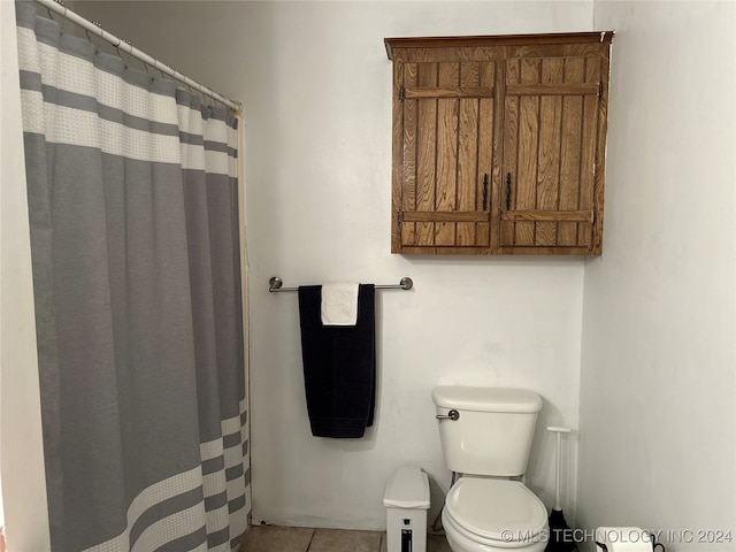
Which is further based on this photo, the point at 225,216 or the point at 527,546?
the point at 225,216

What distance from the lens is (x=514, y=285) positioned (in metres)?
2.37

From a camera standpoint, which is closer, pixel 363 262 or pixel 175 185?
pixel 175 185

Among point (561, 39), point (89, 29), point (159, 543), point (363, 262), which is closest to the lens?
point (89, 29)

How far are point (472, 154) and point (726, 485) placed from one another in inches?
55.1

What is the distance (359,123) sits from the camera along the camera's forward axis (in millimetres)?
2387

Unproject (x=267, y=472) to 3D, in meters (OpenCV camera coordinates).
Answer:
(-0.48, 0.94, 2.59)

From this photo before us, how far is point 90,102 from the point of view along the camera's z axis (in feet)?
4.58

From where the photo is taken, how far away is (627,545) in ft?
4.40

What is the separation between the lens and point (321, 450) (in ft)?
8.34

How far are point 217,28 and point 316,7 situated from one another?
462 millimetres

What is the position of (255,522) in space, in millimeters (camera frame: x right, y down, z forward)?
(-544, 1196, 2602)

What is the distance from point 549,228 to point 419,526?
130 centimetres

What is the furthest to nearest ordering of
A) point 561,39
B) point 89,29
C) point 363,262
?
point 363,262 > point 561,39 > point 89,29

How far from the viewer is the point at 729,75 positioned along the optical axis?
1.22m

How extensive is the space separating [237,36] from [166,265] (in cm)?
126

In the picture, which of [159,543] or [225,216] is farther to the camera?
[225,216]

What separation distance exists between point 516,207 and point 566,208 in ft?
0.63

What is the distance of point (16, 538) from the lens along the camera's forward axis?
1156 mm

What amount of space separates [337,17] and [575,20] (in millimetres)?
1010

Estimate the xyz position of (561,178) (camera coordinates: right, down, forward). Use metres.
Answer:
(0.77, -0.38, 2.12)

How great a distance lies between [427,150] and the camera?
2164 millimetres

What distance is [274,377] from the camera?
8.36 ft
